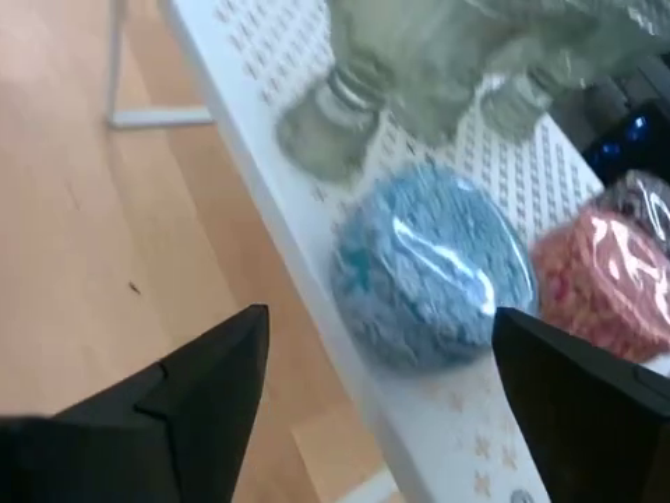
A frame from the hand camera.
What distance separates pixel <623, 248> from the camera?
17.7 centimetres
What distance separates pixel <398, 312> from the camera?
13.4 centimetres
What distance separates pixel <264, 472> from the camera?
26.1 centimetres
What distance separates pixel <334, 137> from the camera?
17.3 centimetres
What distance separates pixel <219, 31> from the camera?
19.4 centimetres
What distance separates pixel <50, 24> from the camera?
35.1 centimetres
